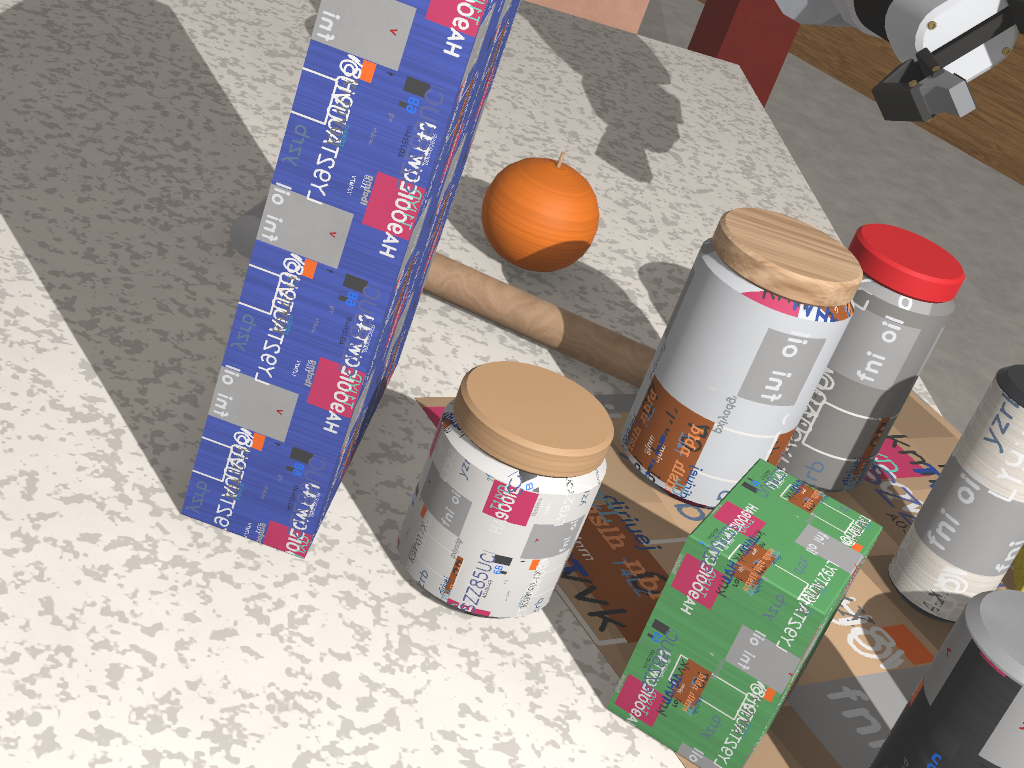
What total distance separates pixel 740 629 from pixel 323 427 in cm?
19.1

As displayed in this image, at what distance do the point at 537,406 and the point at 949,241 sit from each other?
3.161 metres

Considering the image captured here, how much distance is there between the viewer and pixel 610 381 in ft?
3.050

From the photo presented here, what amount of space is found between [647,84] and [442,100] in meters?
0.884

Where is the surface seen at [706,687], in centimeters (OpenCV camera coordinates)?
(8.0, 12.5, 64.7)

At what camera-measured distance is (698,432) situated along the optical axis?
2.668 feet

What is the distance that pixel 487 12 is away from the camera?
590 mm

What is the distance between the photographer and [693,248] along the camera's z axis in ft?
3.758

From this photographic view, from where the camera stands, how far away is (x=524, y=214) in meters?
0.979

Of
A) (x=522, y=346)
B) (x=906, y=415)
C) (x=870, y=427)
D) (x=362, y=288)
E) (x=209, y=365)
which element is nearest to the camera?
(x=362, y=288)

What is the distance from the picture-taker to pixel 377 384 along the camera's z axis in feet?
2.475

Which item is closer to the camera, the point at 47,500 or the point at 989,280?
the point at 47,500

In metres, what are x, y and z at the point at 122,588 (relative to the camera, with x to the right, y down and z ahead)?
(-0.159, 0.083, 0.641)

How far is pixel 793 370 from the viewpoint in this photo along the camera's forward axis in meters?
0.794

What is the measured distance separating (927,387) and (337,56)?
8.118ft

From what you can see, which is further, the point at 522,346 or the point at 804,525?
the point at 522,346

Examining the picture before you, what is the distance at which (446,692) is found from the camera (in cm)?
65.1
